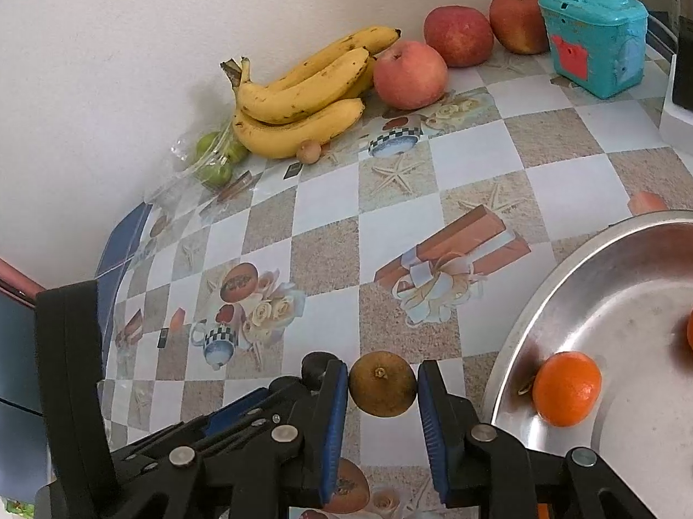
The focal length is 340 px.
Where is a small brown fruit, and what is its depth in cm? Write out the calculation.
Pixel: (381, 378)
Opposite edges: (382, 351), (382, 416)
Apparent size = 416 - 351 = 65 px
Real size: about 2.4 cm
Distance = focal length * real size / apparent size = 340 * 2.4 / 65 = 12.6 cm
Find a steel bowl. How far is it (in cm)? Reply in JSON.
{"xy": [619, 301], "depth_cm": 15.2}
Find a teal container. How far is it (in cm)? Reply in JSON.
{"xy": [601, 64], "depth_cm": 18.0}
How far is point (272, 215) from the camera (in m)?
0.314
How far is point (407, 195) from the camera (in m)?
0.251
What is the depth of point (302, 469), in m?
0.069
